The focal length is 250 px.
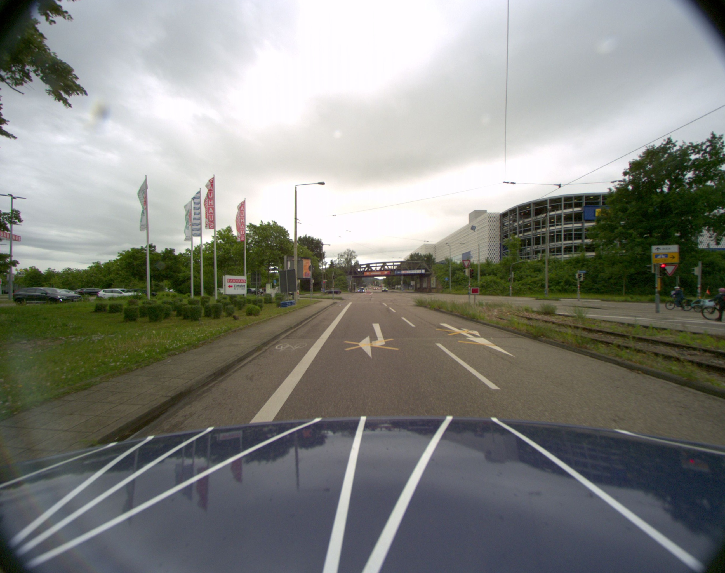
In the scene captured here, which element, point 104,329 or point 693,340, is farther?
point 104,329

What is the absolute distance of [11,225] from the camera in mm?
15666

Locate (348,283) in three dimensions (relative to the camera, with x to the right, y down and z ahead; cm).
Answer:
(-489, -182, 7798)

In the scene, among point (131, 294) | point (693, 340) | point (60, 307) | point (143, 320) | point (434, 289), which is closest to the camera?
point (693, 340)

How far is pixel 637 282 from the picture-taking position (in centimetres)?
3964

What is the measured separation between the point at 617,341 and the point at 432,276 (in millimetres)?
56622

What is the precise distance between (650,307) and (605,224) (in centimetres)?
2633

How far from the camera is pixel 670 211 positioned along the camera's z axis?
35920mm

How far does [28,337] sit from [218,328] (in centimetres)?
537

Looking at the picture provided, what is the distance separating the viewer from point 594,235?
137 feet

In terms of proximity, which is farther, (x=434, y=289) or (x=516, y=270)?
(x=434, y=289)

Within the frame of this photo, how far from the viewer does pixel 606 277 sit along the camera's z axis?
3718 centimetres

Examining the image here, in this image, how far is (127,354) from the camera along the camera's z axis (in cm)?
536

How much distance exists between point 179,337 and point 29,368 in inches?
114

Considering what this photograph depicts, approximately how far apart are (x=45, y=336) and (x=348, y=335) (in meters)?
9.96

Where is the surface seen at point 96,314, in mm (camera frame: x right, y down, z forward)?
(-13791, 1320, 13113)

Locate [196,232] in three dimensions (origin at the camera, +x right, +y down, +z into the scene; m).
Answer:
(-17.94, -6.07, 27.24)

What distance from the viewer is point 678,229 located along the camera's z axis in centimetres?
3218

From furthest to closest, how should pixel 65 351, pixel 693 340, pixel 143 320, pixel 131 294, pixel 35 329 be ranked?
pixel 131 294 > pixel 143 320 > pixel 35 329 > pixel 693 340 > pixel 65 351

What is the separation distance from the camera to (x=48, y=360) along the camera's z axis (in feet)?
18.1

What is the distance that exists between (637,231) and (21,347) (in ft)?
184

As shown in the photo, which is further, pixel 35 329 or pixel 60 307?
pixel 60 307

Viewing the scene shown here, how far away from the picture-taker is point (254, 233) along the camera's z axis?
4419 cm
